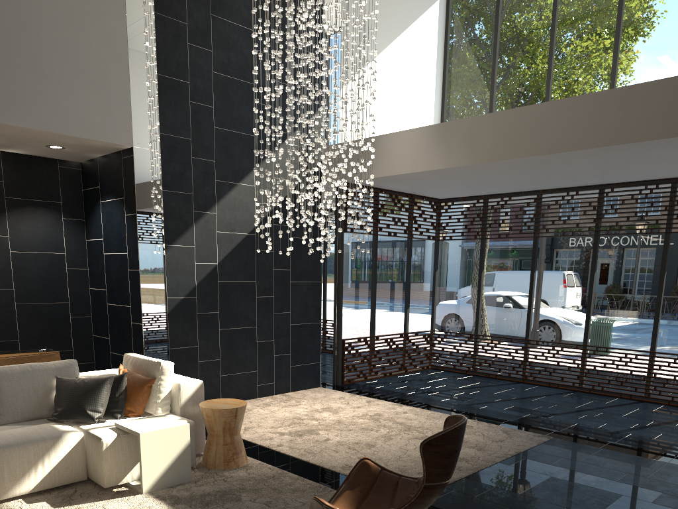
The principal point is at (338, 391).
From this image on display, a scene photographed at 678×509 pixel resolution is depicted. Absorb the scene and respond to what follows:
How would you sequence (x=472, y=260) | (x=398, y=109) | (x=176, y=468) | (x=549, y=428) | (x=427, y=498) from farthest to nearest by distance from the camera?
(x=472, y=260)
(x=398, y=109)
(x=549, y=428)
(x=176, y=468)
(x=427, y=498)

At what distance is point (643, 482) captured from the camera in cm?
456

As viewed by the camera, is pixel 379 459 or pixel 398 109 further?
pixel 398 109

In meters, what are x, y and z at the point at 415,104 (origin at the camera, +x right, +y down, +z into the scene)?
(1.16, -4.34, 8.63)

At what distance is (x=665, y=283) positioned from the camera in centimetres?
723

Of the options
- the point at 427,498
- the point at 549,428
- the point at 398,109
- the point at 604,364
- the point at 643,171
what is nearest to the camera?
the point at 427,498

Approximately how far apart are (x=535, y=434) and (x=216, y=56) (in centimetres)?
529

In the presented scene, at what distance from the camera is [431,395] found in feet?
25.2

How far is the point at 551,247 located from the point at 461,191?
153 cm

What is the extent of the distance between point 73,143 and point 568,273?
251 inches

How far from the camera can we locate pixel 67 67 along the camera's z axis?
17.0 ft

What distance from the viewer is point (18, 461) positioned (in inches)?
155

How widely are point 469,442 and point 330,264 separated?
11.6ft

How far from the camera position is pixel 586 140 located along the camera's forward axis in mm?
5474

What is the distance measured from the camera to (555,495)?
4272mm

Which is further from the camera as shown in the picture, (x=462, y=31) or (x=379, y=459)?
(x=462, y=31)

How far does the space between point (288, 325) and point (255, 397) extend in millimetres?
1040

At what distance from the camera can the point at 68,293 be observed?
22.0 ft

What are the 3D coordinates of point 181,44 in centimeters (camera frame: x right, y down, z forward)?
(-163, -358, 589)

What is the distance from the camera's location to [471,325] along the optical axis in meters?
9.27

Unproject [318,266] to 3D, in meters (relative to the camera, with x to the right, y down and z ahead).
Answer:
(-0.27, -1.69, 7.74)

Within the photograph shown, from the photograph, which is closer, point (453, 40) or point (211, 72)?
point (211, 72)

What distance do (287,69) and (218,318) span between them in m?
2.81
